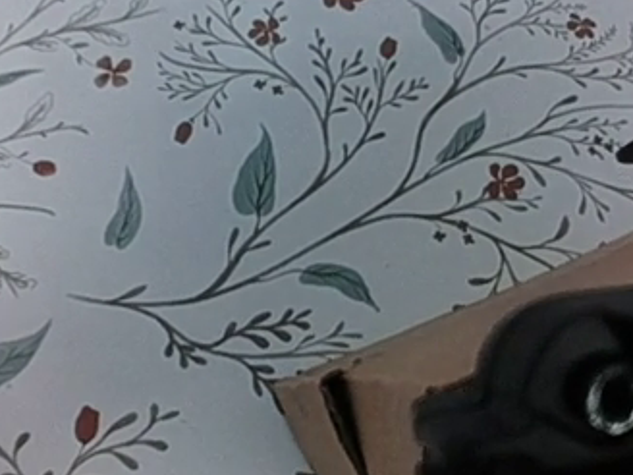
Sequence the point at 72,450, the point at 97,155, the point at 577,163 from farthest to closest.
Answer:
the point at 577,163, the point at 97,155, the point at 72,450

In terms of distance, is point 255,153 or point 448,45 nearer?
point 255,153

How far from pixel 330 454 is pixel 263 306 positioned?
0.052m

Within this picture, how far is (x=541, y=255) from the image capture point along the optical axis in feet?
0.735

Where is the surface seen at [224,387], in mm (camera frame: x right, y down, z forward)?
(-29, 46, 198)

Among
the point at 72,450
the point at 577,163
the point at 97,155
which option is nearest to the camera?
the point at 72,450

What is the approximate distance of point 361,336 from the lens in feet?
0.683

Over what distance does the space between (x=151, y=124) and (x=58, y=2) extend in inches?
2.59

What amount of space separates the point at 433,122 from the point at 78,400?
154 millimetres

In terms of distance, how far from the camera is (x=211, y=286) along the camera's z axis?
207 mm

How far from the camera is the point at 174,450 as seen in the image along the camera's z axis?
191 millimetres

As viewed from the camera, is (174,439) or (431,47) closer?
(174,439)

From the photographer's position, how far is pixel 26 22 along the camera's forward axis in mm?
224

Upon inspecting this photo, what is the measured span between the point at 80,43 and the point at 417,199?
0.443 ft

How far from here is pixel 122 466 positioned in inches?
7.37

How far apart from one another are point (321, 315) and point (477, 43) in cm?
12.5

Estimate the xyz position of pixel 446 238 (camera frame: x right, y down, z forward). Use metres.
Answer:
(0.044, 0.000, 0.221)

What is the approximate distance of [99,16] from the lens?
228 mm

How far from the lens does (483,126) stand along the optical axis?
0.236 m

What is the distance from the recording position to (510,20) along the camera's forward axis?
252 millimetres

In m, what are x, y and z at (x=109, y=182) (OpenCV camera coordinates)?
(-0.069, -0.018, 0.211)

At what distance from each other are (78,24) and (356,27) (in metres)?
0.105

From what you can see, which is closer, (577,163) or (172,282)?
(172,282)
